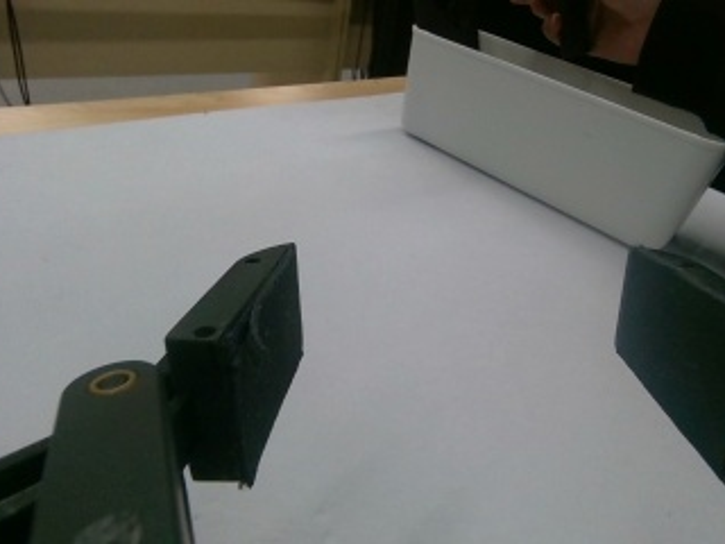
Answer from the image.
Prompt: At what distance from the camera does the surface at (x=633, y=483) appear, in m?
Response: 0.19 m

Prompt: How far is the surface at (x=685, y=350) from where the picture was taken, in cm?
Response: 8 cm

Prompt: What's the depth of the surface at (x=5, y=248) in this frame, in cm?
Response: 26 cm

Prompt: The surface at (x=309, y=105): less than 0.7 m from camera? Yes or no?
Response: Yes

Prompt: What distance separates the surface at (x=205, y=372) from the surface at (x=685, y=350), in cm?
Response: 8 cm

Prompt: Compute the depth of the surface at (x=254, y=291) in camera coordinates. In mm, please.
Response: 82 mm

